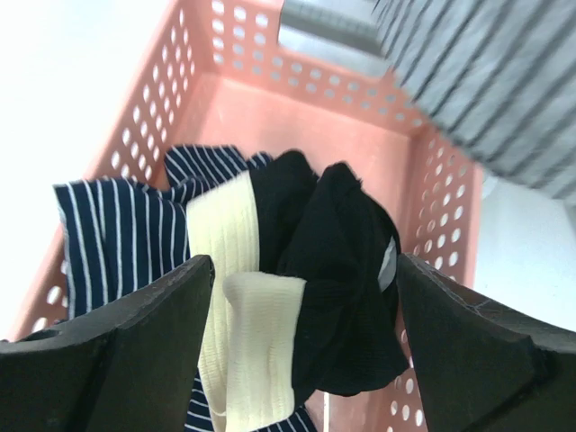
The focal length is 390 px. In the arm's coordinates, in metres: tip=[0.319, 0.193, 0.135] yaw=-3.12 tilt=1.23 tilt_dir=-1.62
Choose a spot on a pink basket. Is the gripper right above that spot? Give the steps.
Pink basket: pixel (229, 90)
Where the gripper would land: (294, 272)
Error right in the picture ≈ -0.039 m
Error up in the picture ≈ 0.166 m
Picture right, in the arm's axes = (cos(yaw), sin(yaw)) = (cos(-3.12), sin(-3.12)) = (-1.000, -0.022)
Picture up, in the arm's axes = (-sin(yaw), cos(yaw)) = (0.022, -1.000)
Move = error right · picture right + error up · picture up = -0.039 · (-1.000, -0.022) + 0.166 · (0.022, -1.000) = (0.043, -0.165) m
Target = tip + move = (0.319, 0.193) + (0.043, -0.165) = (0.362, 0.028) m
Distance to move = √(0.043² + (-0.165)²) = 0.171 m
Lined up (within 0.02 m)? 0.171 ≥ 0.02, so no
